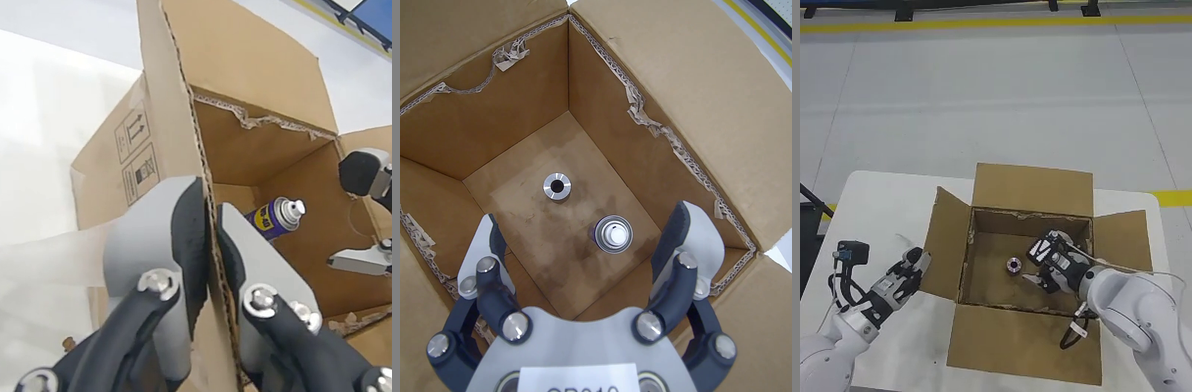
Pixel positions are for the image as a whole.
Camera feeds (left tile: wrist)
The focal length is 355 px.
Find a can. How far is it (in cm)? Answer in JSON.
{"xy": [280, 215], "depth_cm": 41.7}
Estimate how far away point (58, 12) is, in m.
1.293
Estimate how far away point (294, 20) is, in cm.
289.1
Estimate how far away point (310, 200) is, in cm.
45.7
